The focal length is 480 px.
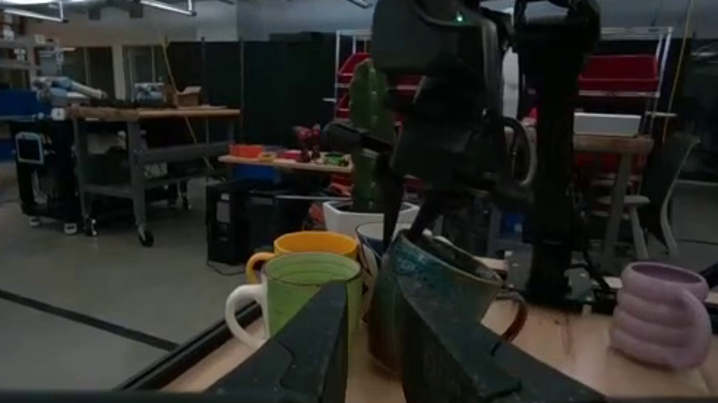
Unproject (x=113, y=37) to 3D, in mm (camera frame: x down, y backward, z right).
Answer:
(-1799, -5093, -2688)

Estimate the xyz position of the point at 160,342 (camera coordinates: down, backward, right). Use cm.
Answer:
(65.6, -212.5, -92.6)

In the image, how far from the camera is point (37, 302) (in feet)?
7.93

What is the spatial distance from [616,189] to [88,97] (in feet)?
12.60

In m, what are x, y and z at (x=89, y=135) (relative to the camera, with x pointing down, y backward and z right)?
(-0.507, -3.508, -2.049)

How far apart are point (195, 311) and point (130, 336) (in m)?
0.38

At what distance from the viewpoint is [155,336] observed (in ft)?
7.12

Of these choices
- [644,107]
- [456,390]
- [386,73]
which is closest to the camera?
[456,390]

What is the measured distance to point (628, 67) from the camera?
2791mm

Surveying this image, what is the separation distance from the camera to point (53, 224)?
12.499 feet

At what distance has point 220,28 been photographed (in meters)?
5.43

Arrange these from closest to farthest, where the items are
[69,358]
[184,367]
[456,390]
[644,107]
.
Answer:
[456,390], [184,367], [69,358], [644,107]

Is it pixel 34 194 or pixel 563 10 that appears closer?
pixel 563 10

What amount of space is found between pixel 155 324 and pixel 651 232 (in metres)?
2.53

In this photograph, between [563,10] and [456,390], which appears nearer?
[456,390]

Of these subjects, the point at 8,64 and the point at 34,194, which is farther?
the point at 8,64

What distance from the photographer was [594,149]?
7.773 ft

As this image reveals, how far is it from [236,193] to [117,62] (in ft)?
9.35

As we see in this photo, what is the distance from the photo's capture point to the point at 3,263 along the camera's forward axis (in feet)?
9.54

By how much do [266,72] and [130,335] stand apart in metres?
2.92

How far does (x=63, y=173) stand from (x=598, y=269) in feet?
12.55

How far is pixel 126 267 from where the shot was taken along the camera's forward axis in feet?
9.82

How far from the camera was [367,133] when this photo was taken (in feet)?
1.39
